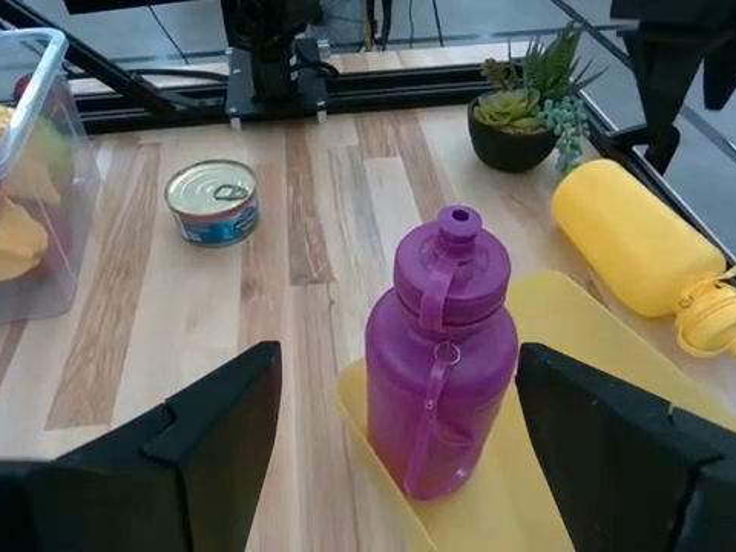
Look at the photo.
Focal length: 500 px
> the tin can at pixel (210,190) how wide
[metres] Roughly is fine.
About 0.08 metres.
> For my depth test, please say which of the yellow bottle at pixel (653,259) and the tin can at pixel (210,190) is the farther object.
The tin can is the more distant one.
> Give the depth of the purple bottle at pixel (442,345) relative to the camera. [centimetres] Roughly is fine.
I'd estimate 21 centimetres.
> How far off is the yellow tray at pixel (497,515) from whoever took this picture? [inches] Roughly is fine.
Its depth is about 12 inches.
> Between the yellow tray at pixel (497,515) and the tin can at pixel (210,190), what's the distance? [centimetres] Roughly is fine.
Looks like 36 centimetres.
